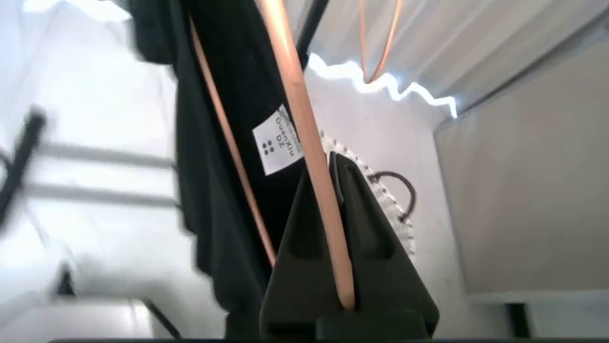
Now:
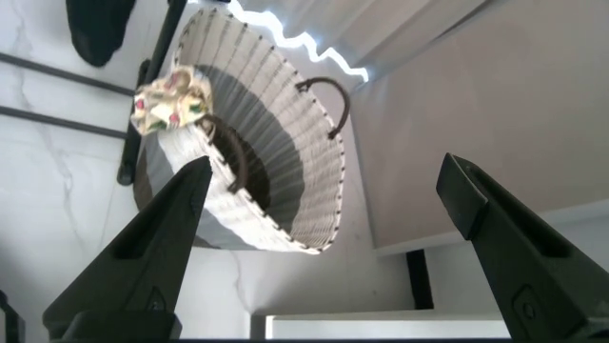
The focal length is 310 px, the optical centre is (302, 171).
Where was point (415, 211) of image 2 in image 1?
[509, 260]
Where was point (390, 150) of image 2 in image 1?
[480, 191]
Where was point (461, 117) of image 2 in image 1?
[561, 162]
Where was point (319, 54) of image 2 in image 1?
[400, 92]
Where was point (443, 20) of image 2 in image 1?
[539, 47]
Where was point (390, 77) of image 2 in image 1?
[478, 113]
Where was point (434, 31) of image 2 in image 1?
[527, 61]
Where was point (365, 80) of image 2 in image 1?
[453, 112]
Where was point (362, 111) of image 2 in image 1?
[448, 148]
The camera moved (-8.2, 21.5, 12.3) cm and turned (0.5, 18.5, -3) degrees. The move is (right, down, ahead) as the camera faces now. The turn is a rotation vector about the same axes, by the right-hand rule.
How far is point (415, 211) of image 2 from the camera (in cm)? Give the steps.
Same point in image 1: (509, 260)
Lens distortion: small
With the camera's turn undone = (509, 260) rotated by (-0.5, -18.5, 3) degrees = (383, 257)
Disparity in y = 257 - 211 = 46 px
Pixels from centre = 257 - 171 = 86 px
Depth = (focal length · move down - pixels from centre · move ahead) / disparity = (310 · 21.5 - 86 · 12.3) / 46 = (6665 - 1057.8) / 46 = 5607.2 / 46 = 121.9 cm
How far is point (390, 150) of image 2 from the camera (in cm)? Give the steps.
Same point in image 1: (480, 191)
Lens distortion: small
With the camera's turn undone = (480, 191) rotated by (-0.5, -18.5, 3) degrees = (363, 197)
Disparity in y = 197 - 150 = 47 px
Pixels from centre = 197 - 171 = 26 px
Depth = (focal length · move down - pixels from centre · move ahead) / disparity = (310 · 21.5 - 26 · 12.3) / 47 = (6665 - 319.8) / 47 = 6345.2 / 47 = 135.0 cm
